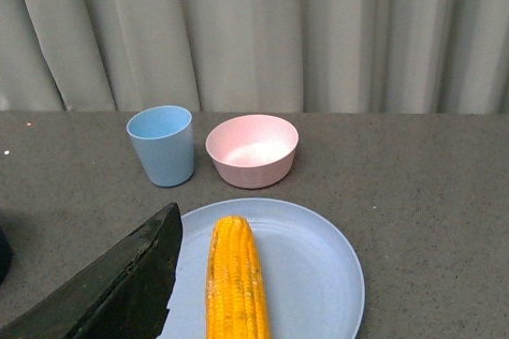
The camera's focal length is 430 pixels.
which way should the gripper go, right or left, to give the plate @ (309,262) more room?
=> Right
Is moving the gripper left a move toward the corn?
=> Yes
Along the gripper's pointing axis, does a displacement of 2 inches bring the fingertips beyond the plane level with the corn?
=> No
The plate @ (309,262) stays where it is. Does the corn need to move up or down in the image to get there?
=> Up
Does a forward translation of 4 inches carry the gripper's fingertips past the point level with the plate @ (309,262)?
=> No
